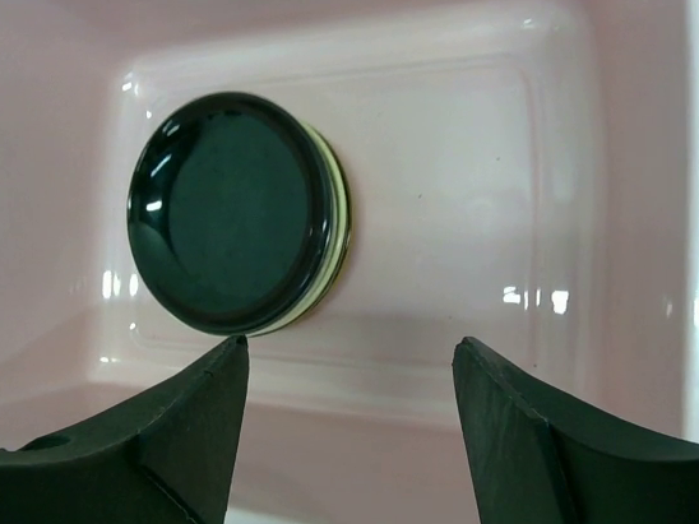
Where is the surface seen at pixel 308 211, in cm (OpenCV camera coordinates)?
(-2.4, -3.0, 29.8)

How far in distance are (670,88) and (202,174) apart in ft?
0.85

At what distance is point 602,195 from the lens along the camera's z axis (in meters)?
0.28

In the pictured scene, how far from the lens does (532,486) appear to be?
0.274ft

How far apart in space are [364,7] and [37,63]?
0.773 feet

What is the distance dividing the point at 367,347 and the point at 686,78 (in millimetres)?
231

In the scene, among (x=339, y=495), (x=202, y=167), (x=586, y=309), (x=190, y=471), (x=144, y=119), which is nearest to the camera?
(x=190, y=471)

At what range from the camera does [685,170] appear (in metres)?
0.16

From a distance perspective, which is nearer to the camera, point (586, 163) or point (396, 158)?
point (586, 163)

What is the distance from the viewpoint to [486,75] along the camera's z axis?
31.7 centimetres

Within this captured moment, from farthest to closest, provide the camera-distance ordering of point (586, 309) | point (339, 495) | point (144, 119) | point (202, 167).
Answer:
point (144, 119) > point (202, 167) > point (586, 309) > point (339, 495)

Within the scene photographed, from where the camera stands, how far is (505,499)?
98 millimetres

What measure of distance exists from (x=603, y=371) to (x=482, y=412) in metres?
0.20

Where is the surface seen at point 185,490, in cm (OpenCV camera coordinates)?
(-3.1, 4.3, 9.3)

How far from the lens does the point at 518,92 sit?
0.31 meters

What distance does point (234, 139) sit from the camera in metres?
0.32

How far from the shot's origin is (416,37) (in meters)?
0.33

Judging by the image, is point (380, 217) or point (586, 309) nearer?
point (586, 309)

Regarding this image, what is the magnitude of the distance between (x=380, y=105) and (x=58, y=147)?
9.66 inches

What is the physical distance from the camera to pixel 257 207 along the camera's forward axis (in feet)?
1.03

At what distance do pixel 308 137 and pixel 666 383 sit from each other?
0.718 feet

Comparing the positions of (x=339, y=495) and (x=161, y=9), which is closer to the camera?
(x=339, y=495)

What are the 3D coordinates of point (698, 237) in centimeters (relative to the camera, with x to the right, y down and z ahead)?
(10.8, -0.8, 15.2)
